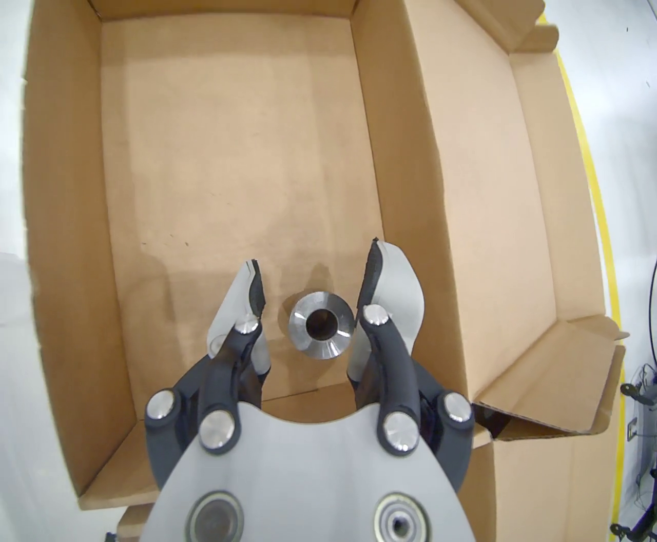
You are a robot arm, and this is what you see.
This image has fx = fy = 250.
8 cm: is the spot at [212, 525] farther than that from the camera? Reply YES or NO. NO.
Say which is more distant from the camera: the spot at [150, 421] or the spot at [431, 131]. spot at [431, 131]
The spot at [323, 20] — depth? Measure in centimeters. 19.8
Guess how far the spot at [134, 471] is from the lens. Measure in centimeters. 12.0
What distance separates the spot at [298, 262] from the camera? Measure in centimeters. 18.9
How much is the distance from the spot at [431, 131] to the spot at [150, 421]? Measure in centimeters. 18.3
Compute the depth of the spot at [169, 248] in camera coordinates. Measure in centimeters. 17.1
